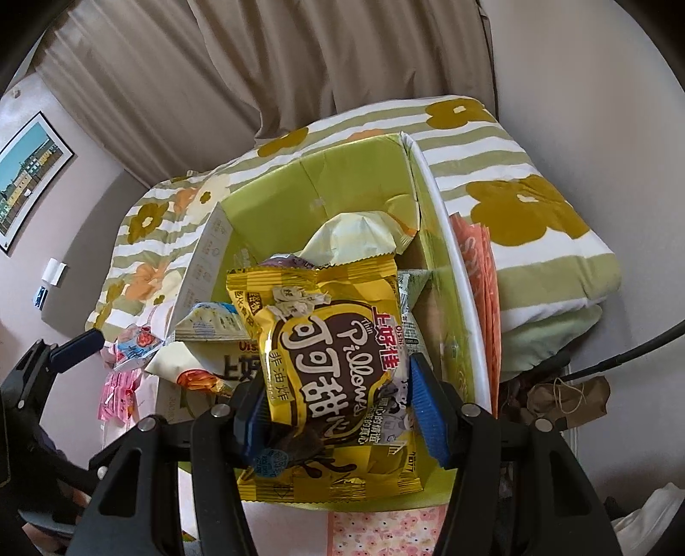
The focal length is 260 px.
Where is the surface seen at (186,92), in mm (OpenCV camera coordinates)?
(-796, -1028, 867)

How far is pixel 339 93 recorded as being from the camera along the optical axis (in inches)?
37.42

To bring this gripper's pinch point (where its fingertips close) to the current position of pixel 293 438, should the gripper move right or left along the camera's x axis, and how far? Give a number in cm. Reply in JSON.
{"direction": "left", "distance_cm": 2.0}

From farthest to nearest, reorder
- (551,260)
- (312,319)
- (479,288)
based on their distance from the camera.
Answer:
(551,260), (479,288), (312,319)

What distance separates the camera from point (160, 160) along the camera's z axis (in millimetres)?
1188

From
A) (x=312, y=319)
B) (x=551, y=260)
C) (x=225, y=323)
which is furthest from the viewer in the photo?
(x=551, y=260)

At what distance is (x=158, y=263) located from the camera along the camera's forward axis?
2.989 ft

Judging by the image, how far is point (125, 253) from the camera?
0.95 m

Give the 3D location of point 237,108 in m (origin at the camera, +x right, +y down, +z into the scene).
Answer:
(-0.521, -0.917, 0.998)

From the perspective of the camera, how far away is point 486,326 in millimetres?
188

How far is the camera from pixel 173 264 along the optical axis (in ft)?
2.79

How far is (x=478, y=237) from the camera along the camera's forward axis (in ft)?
0.81

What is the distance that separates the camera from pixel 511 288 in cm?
35.2

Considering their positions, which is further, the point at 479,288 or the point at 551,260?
the point at 551,260

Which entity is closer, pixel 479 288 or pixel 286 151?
pixel 479 288

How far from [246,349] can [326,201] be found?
8.67 inches

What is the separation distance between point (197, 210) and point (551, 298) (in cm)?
122.1

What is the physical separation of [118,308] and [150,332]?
616 mm

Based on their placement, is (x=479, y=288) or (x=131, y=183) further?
(x=131, y=183)

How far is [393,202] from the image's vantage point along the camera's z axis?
0.944ft

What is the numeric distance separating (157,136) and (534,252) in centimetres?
183.8

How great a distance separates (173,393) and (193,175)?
1540mm

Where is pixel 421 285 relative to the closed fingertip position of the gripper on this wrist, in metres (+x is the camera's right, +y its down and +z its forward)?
(0.069, -0.043, 0.097)

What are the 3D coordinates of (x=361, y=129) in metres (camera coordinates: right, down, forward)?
(0.070, -0.574, 0.799)

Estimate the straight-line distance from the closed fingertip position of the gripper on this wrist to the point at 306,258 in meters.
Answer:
0.15

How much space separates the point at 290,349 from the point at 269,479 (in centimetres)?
6.1

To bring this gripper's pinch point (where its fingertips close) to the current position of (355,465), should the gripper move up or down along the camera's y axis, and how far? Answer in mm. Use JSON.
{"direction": "down", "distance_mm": 36}
